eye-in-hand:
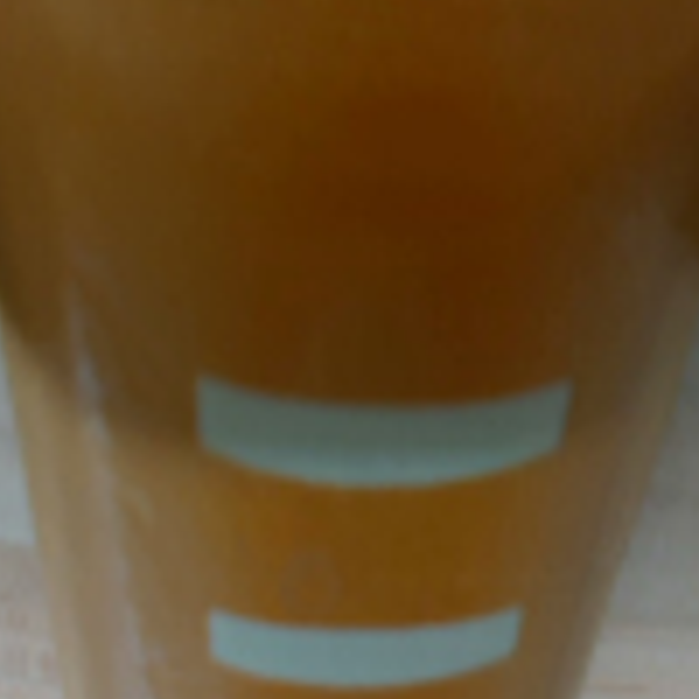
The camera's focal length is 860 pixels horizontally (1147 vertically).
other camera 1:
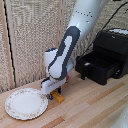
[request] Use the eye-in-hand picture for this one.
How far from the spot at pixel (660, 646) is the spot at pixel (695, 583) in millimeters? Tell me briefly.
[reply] Approximately 11 mm.
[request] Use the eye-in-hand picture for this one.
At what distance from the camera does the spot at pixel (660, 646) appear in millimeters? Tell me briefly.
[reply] 120 mm or so.
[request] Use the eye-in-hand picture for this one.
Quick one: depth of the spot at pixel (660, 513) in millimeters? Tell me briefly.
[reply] About 105 mm.
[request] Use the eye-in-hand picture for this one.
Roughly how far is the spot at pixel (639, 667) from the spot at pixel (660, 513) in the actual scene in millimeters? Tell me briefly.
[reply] About 25 mm, straight-line.
